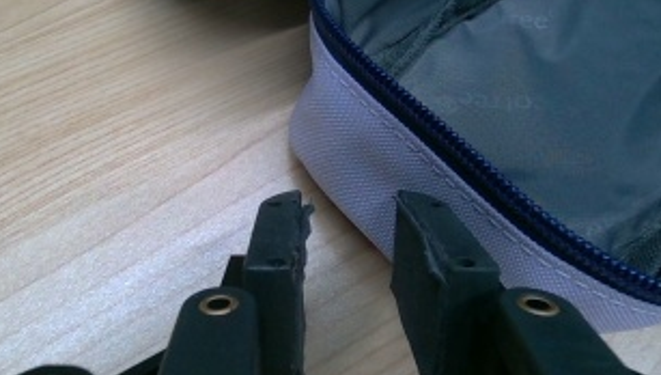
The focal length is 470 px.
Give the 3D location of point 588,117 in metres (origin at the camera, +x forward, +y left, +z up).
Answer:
(0.151, -0.081, 0.022)

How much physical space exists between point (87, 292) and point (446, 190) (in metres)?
0.090

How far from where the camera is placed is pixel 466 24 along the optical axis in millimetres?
166

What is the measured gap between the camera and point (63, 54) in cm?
14.8

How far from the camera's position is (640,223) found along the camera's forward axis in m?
0.132

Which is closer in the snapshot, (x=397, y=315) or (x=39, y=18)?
(x=397, y=315)

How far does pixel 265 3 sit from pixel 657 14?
0.142 m

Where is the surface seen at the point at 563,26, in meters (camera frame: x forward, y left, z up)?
(0.171, -0.082, 0.056)

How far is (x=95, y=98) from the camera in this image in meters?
0.141

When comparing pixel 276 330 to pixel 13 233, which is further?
pixel 13 233

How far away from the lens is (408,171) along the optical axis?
0.286 ft

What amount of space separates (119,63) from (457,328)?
132mm

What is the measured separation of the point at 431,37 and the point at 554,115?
0.154 feet

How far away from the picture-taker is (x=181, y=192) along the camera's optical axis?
129 mm

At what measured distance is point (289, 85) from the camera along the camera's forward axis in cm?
15.3

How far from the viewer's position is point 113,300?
11.2 centimetres

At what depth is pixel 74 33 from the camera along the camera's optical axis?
0.501 feet

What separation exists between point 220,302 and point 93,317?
0.061 meters

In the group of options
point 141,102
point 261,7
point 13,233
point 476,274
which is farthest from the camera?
point 261,7

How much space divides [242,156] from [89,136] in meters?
0.045

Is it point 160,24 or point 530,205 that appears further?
point 160,24

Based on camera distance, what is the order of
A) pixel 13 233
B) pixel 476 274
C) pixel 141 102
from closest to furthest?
1. pixel 476 274
2. pixel 13 233
3. pixel 141 102

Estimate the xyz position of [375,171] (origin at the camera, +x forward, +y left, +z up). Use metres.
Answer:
(0.092, -0.009, 0.003)
